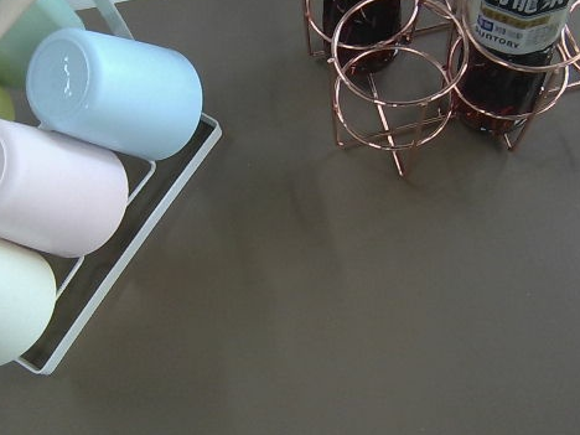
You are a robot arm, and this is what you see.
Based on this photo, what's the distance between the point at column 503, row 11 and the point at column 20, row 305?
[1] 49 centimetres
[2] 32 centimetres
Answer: [2] 32 centimetres
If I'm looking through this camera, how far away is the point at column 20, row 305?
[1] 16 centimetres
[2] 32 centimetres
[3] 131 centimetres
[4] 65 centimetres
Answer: [2] 32 centimetres
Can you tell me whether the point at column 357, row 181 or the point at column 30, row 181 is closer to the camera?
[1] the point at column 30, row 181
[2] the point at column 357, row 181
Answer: [1] the point at column 30, row 181
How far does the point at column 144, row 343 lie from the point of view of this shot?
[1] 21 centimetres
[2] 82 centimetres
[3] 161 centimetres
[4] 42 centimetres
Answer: [4] 42 centimetres
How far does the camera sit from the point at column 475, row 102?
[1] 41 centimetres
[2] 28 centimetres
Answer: [1] 41 centimetres
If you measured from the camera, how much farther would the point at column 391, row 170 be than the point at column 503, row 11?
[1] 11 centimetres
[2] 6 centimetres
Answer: [1] 11 centimetres
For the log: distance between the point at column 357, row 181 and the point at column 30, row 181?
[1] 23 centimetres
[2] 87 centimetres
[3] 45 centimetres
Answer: [1] 23 centimetres
